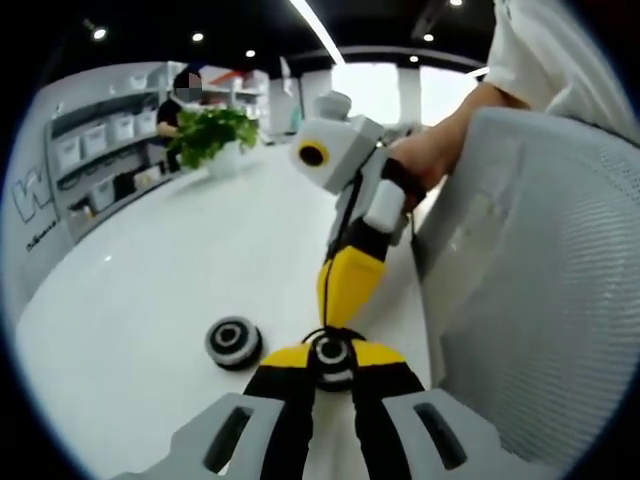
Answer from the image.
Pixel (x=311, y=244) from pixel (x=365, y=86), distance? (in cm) about 513.7 centimetres
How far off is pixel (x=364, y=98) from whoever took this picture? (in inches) about 155.1 inches
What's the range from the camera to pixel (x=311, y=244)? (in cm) about 26.0 centimetres
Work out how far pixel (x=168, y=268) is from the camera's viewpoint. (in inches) about 9.3 inches
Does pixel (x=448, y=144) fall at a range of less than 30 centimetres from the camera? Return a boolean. true
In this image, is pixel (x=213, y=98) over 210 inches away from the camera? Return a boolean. false
